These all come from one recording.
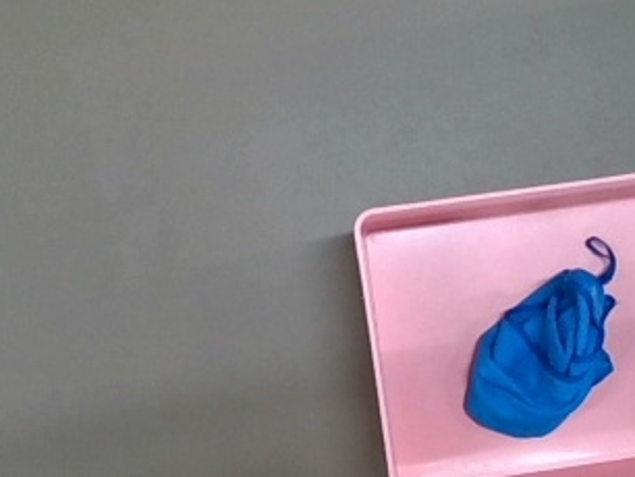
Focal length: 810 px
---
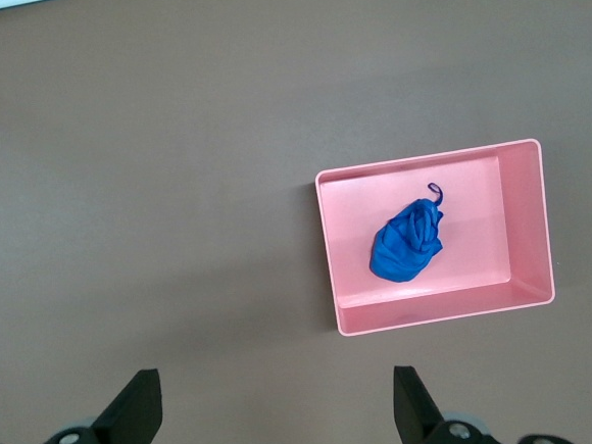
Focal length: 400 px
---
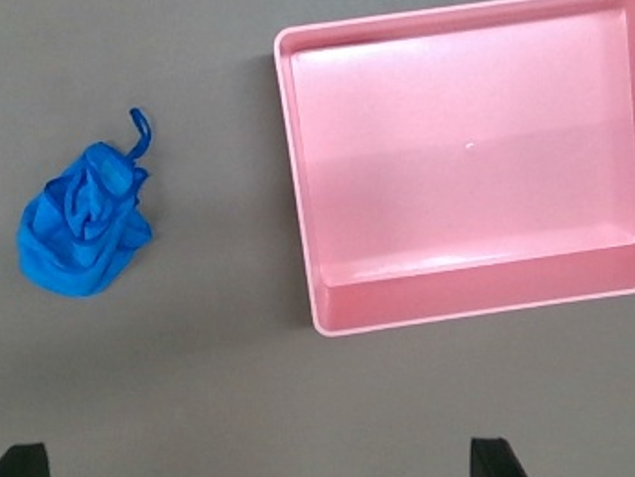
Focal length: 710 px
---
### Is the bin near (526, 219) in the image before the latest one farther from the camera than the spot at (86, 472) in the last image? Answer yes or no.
No

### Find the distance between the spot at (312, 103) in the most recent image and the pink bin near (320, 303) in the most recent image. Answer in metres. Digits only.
0.175

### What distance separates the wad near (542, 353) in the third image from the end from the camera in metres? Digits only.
0.619

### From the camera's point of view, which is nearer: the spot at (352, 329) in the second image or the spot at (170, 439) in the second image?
spot at (352, 329) in the second image

